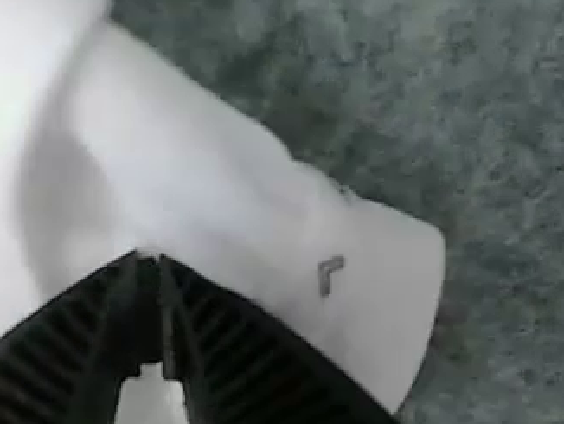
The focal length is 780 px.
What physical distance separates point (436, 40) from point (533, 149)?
0.082ft

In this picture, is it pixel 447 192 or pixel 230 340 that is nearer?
pixel 230 340

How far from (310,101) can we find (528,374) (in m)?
0.068

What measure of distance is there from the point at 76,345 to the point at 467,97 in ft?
0.228

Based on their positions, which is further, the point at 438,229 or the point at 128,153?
the point at 438,229

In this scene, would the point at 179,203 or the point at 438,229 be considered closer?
the point at 179,203

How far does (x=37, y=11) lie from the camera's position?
0.101 metres

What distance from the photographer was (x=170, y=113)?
0.110 meters

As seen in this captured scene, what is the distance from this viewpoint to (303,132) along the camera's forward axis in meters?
0.125

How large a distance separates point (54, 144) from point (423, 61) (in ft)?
0.185

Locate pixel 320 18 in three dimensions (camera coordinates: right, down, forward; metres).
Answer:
(0.006, -0.029, 0.117)

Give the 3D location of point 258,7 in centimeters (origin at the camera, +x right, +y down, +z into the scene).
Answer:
(-0.3, -3.0, 11.5)

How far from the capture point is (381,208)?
0.411ft

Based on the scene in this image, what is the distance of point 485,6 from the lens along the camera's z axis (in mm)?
118

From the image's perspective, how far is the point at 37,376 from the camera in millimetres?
97

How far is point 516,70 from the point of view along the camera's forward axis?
123 millimetres

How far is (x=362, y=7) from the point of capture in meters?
0.116

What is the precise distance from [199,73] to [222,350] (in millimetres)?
42

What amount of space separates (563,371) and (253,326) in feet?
0.228

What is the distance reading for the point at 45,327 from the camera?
104 mm

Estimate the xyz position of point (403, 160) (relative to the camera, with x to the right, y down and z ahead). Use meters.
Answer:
(0.019, -0.008, 0.128)
